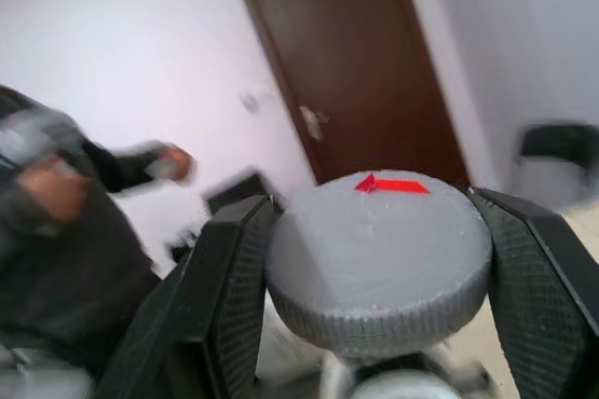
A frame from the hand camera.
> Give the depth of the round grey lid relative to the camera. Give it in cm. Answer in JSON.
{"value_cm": 8.7}
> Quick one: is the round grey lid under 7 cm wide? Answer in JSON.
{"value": true}
